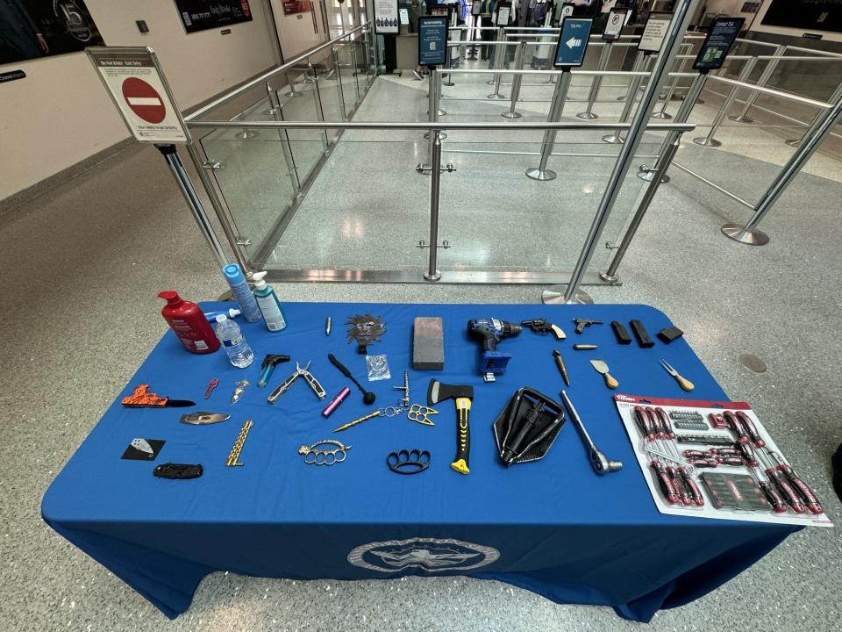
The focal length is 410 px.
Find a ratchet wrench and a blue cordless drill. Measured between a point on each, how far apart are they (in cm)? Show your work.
Ratchet wrench: pixel (592, 448), depth: about 107.3 cm
Blue cordless drill: pixel (490, 344), depth: about 129.5 cm
Difference in the image plane: about 34.3 cm
Depth difference = 129.5 - 107.3 = 22.2 cm
Distance = sqrt(difference in the image plane^2 + depth difference^2) = sqrt(34.3^2 + 22.2^2) = 40.9 cm
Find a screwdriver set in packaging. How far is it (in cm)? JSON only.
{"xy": [716, 463], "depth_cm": 104.0}
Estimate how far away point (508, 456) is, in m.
1.05
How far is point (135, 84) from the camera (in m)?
1.41
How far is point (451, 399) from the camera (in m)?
1.20
